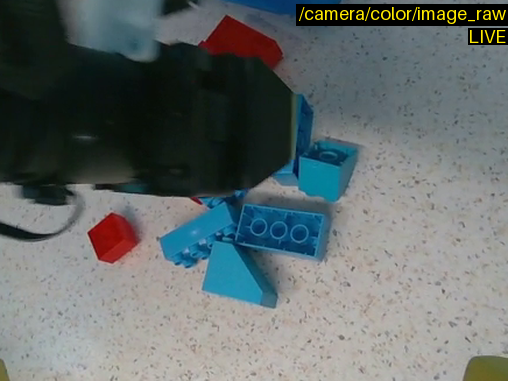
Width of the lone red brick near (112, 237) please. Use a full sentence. A gripper closing on the lone red brick near (112, 237) needs an opening of about 3.8 cm.
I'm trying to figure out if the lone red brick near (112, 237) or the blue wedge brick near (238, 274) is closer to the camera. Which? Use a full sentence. In the depth comparison of the lone red brick near (112, 237) and the blue wedge brick near (238, 274), the closer one is the blue wedge brick.
